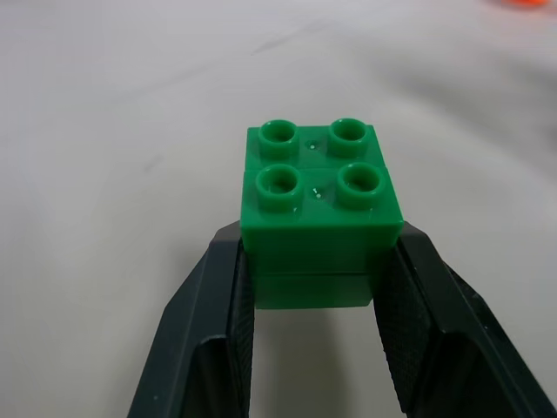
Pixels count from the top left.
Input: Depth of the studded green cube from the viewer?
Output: 71 mm
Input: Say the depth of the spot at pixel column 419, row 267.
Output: 67 mm
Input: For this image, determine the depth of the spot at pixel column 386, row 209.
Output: 71 mm
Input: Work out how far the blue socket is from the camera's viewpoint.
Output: There isn't a blue socket in this view.
